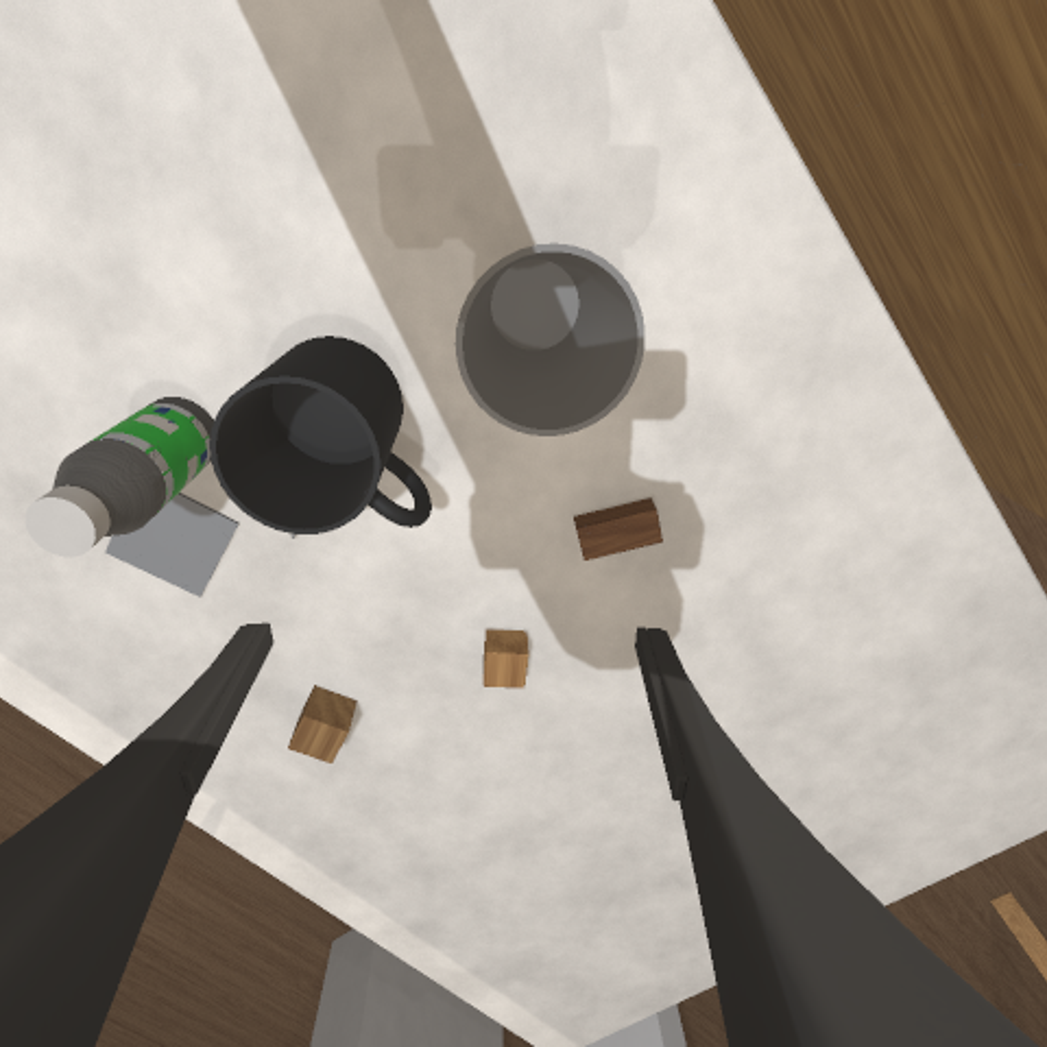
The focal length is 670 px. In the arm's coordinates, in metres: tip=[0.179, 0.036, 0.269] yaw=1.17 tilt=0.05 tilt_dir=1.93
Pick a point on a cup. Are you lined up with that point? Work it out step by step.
Cup: pixel (550, 339)
Spot straight below the gripper: (478, 342)
Gap right in the image ≈ 0.041 m
Gap up in the image ≈ -0.011 m
Image right, in the arm's axes = (cos(yaw), sin(yaw)) = (cos(1.17), sin(1.17)) = (0.390, 0.921)
Image up, in the arm's axes = (-sin(yaw), cos(yaw)) = (-0.921, 0.390)
Move = gap right · image right + gap up · image up = 0.041 · (0.390, 0.921) + (-0.011) · (-0.921, 0.390) = (0.026, 0.033) m
Goal = tip + move = (0.179, 0.036) + (0.026, 0.033) = (0.205, 0.069) m
Distance to move = √(0.026² + 0.033²) = 0.042 m
Lined up (within 0.02 m)? 0.042 ≥ 0.02, so no
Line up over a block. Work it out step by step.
Block: pixel (618, 528)
Spot straight below the gripper: (478, 342)
Gap right in the image ≈ 0.087 m
Gap up in the image ≈ -0.127 m
Image right, in the arm's axes = (cos(yaw), sin(yaw)) = (cos(1.17), sin(1.17)) = (0.390, 0.921)
Image up, in the arm's axes = (-sin(yaw), cos(yaw)) = (-0.921, 0.390)
Move = gap right · image right + gap up · image up = 0.087 · (0.390, 0.921) + (-0.127) · (-0.921, 0.390) = (0.151, 0.031) m
Goal = tip + move = (0.179, 0.036) + (0.151, 0.031) = (0.330, 0.067) m
Distance to move = √(0.151² + 0.031²) = 0.154 m
Lined up before moving (within 0.02 m)? 0.154 ≥ 0.02, so no
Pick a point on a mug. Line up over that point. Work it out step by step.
Mug: pixel (315, 441)
Spot straight below the gripper: (478, 342)
Gap right in the image ≈ -0.104 m
Gap up in the image ≈ -0.073 m
Image right, in the arm's axes = (cos(yaw), sin(yaw)) = (cos(1.17), sin(1.17)) = (0.390, 0.921)
Image up, in the arm's axes = (-sin(yaw), cos(yaw)) = (-0.921, 0.390)
Move = gap right · image right + gap up · image up = -0.104 · (0.390, 0.921) + (-0.073) · (-0.921, 0.390) = (0.027, -0.124) m
Goal = tip + move = (0.179, 0.036) + (0.027, -0.124) = (0.206, -0.088) m
Distance to move = √(0.027² + (-0.124)²) = 0.127 m
Lined up before moving (within 0.02 m)? 0.127 ≥ 0.02, so no
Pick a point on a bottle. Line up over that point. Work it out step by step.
Bottle: pixel (123, 476)
Spot straight below the gripper: (478, 342)
Gap right in the image ≈ -0.171 m
Gap up in the image ≈ -0.057 m
Image right, in the arm's axes = (cos(yaw), sin(yaw)) = (cos(1.17), sin(1.17)) = (0.390, 0.921)
Image up, in the arm's axes = (-sin(yaw), cos(yaw)) = (-0.921, 0.390)
Move = gap right · image right + gap up · image up = -0.171 · (0.390, 0.921) + (-0.057) · (-0.921, 0.390) = (-0.014, -0.180) m
Goal = tip + move = (0.179, 0.036) + (-0.014, -0.180) = (0.165, -0.144) m
Distance to move = √((-0.014)² + (-0.180)²) = 0.181 m
Lined up before moving (within 0.02 m)? 0.181 ≥ 0.02, so no
